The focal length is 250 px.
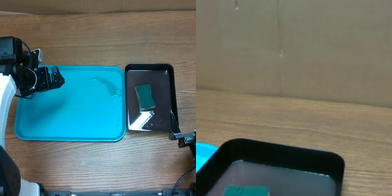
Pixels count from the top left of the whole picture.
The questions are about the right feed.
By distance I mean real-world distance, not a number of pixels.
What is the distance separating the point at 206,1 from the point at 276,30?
0.597 ft

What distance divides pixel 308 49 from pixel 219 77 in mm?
263

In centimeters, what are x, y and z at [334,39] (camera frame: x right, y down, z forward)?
(9.4, -13.3, 56.5)

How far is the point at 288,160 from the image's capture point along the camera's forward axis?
0.375 metres

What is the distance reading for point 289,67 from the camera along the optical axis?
2.038 feet

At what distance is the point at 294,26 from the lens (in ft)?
1.884

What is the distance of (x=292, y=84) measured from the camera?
0.639 metres

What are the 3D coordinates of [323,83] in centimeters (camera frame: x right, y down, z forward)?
(7.5, -3.6, 61.7)

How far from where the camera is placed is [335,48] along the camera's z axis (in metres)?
0.572

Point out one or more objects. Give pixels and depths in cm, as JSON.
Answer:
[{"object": "cardboard wall", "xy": [365, 33], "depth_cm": 54.3}]

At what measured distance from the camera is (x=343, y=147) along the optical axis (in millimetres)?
441

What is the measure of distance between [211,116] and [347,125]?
11.73 inches

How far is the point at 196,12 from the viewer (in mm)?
617

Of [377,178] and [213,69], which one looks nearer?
[377,178]

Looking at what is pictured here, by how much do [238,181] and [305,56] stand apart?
0.347 meters

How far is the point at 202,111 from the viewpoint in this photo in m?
0.571

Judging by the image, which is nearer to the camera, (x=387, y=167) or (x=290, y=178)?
(x=290, y=178)
